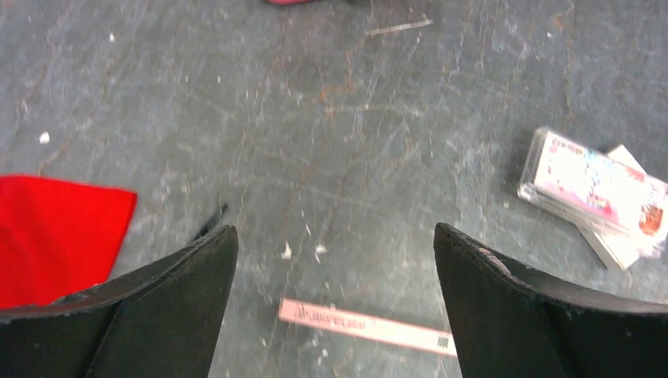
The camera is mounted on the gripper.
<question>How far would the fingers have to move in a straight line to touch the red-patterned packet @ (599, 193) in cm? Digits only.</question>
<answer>23.5</answer>
